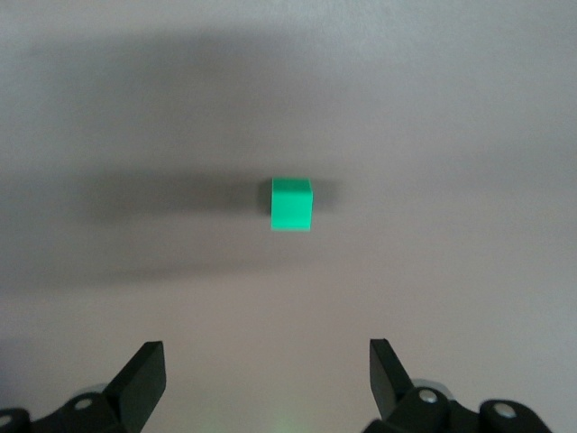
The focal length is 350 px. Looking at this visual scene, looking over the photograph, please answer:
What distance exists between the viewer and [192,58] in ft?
0.90

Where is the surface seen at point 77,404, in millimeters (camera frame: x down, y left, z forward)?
(55, 63, 102)

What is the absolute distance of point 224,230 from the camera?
0.35 metres

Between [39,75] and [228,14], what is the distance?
0.527 feet

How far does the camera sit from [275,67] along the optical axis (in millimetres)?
281

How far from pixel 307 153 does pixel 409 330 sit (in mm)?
258

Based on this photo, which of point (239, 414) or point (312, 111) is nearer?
point (312, 111)

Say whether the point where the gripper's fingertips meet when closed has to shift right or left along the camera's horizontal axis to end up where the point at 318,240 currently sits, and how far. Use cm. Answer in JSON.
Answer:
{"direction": "right", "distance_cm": 4.0}

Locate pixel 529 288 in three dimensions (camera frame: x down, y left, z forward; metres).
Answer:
(0.081, -0.275, 0.398)

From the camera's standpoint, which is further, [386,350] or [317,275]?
[317,275]

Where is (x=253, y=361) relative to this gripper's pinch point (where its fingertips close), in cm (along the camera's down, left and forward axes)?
(12.1, 3.6, 27.6)

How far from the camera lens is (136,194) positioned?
329mm

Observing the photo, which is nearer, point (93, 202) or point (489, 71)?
point (489, 71)

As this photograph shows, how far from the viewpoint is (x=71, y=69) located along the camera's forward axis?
0.907 ft

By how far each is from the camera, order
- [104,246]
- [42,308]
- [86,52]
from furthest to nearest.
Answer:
[42,308] > [104,246] > [86,52]

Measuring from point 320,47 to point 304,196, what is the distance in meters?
0.12

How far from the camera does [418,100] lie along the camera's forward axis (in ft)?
0.97

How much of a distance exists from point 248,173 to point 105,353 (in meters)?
0.30

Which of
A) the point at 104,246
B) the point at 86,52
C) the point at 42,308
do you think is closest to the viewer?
the point at 86,52

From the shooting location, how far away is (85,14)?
0.851ft

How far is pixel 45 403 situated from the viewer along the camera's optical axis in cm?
46.4

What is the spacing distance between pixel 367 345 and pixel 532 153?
27.7 centimetres

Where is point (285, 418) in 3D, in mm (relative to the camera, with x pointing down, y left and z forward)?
(287, 8, 497)

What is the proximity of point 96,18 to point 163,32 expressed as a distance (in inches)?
1.97

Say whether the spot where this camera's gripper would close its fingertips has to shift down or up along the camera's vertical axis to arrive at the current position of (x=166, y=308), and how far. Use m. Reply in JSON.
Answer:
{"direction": "down", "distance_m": 0.042}

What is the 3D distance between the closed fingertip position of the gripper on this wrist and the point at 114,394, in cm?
6.9

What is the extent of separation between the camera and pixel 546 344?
44.3 centimetres
